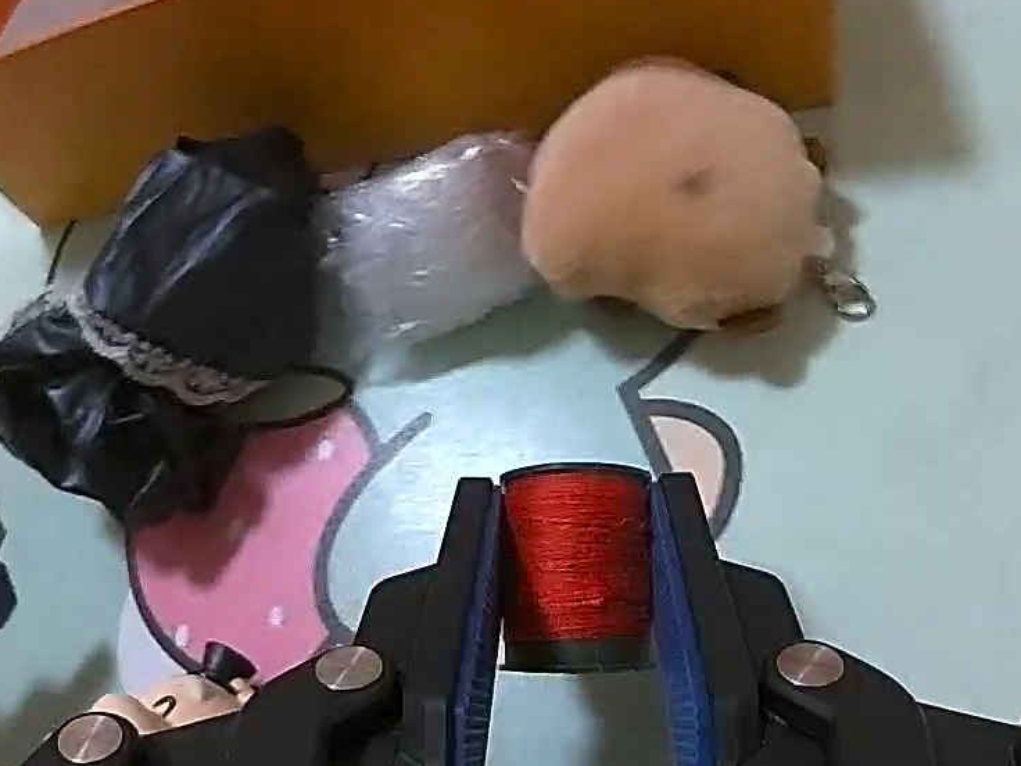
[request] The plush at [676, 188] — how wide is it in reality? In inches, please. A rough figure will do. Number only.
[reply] 2
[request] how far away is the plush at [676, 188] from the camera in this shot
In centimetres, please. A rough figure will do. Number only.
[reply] 15
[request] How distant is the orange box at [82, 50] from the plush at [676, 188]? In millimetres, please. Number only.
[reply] 138
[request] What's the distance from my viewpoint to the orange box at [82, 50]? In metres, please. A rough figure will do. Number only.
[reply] 0.17
